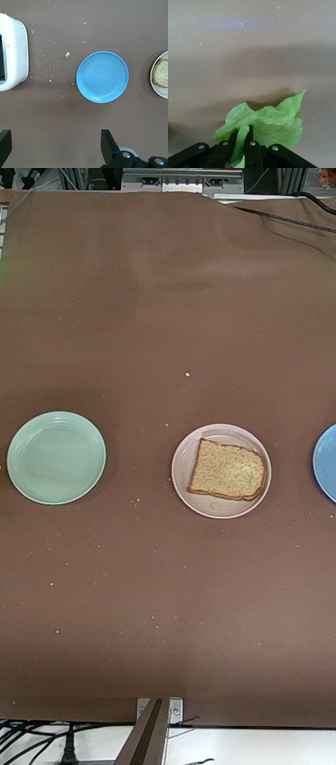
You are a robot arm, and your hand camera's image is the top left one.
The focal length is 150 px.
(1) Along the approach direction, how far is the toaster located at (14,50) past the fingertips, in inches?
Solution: I'd say 11 in.
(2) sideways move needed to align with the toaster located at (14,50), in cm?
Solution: Estimate: 14 cm to the left.
